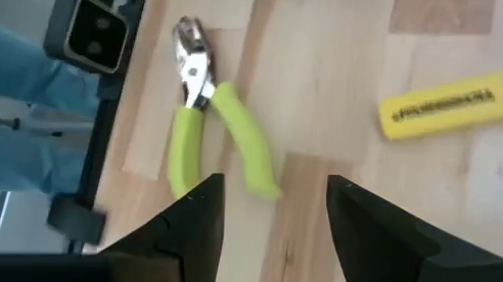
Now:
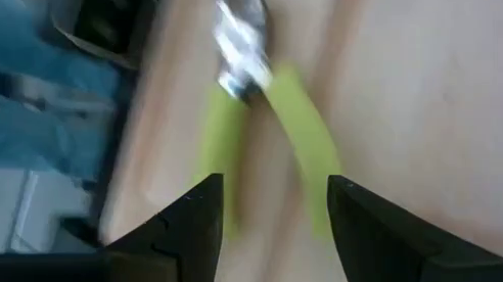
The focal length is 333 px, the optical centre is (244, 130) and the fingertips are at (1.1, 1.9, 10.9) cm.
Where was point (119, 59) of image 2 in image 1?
[110, 71]
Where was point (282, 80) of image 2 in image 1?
[222, 91]
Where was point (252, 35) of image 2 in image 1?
[199, 62]
